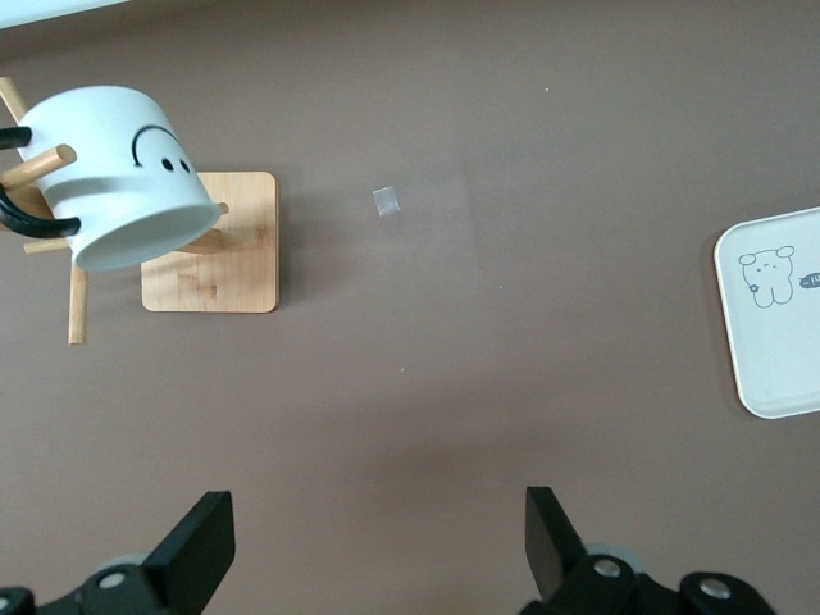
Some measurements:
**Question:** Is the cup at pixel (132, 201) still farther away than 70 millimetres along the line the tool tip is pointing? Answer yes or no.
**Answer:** Yes.

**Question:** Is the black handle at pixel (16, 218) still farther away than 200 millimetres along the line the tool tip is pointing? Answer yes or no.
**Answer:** No.

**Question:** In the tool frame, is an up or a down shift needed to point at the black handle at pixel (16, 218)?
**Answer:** Up.

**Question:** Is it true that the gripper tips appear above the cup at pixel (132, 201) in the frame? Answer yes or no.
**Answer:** No.

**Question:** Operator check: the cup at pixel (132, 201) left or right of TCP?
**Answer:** Left.

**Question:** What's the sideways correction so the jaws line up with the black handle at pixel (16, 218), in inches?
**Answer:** 7.4 inches left.

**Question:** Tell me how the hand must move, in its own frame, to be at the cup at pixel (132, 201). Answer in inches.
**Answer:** 6.0 inches left / 4.5 inches up / 5.2 inches forward.

